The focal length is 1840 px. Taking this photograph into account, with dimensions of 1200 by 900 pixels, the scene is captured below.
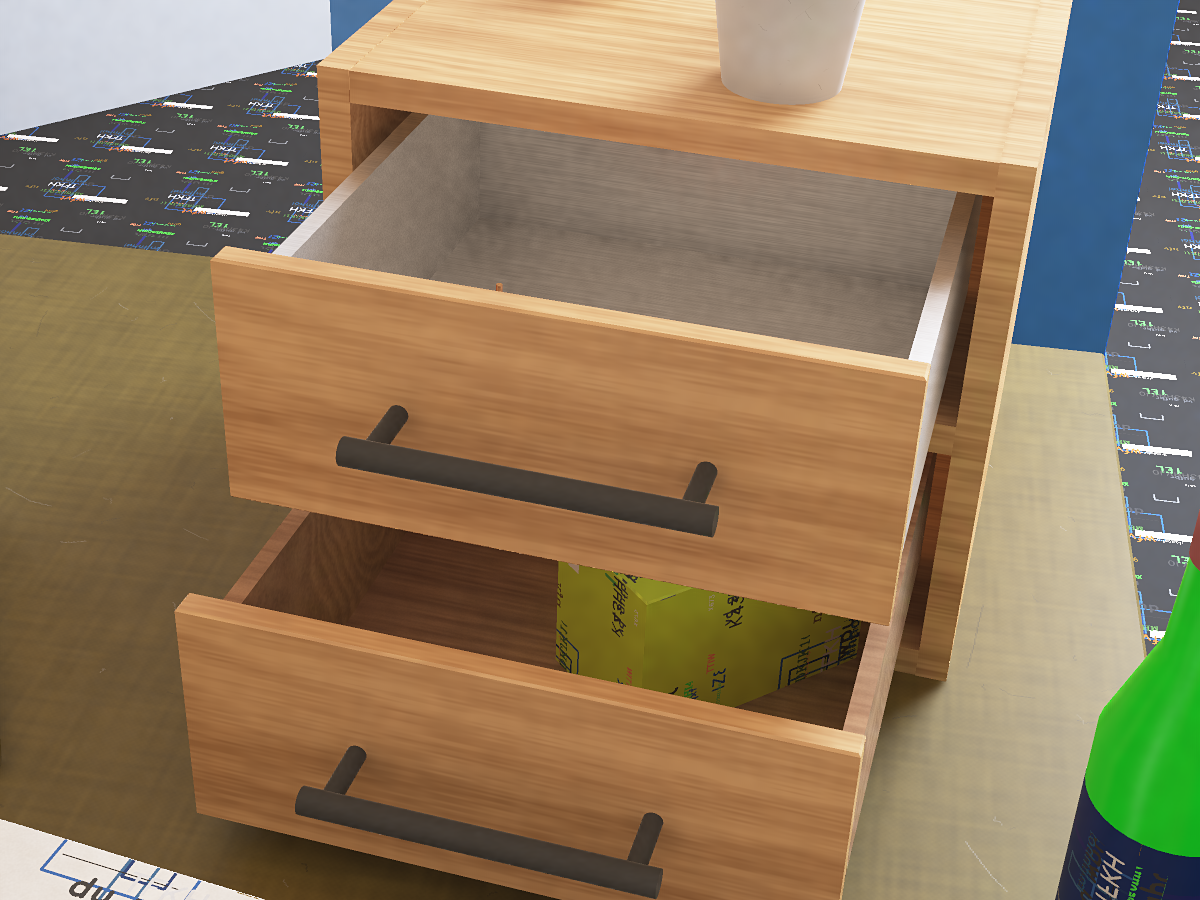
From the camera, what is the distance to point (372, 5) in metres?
1.592

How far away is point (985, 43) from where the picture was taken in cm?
83.8

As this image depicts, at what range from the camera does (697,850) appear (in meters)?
0.679

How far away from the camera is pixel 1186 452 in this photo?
220.0cm

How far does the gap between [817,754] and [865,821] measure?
153 mm

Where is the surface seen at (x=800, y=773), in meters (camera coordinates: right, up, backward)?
(0.071, -0.114, -0.646)

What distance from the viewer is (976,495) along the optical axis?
0.803m

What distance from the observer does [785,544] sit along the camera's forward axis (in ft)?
2.167

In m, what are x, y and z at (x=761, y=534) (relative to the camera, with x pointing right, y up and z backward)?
(0.058, -0.030, -0.661)

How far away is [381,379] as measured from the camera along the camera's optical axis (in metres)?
0.672

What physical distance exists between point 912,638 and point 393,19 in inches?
14.70

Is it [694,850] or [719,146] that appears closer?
[694,850]

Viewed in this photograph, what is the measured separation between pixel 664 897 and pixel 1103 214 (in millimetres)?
1219

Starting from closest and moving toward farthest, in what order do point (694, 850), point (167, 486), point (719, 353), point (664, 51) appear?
point (719, 353)
point (694, 850)
point (664, 51)
point (167, 486)

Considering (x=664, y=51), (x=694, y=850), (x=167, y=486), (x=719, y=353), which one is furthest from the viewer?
(x=167, y=486)

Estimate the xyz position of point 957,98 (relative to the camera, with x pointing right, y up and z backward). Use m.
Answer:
(0.152, 0.149, -0.779)

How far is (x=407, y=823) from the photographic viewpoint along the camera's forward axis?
66.6 cm

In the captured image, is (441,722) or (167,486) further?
(167,486)

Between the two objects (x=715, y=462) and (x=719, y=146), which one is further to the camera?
(x=719, y=146)

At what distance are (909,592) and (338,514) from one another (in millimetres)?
291

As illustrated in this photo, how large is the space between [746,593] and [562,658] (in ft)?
0.561

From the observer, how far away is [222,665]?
0.698m

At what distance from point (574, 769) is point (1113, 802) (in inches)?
7.53
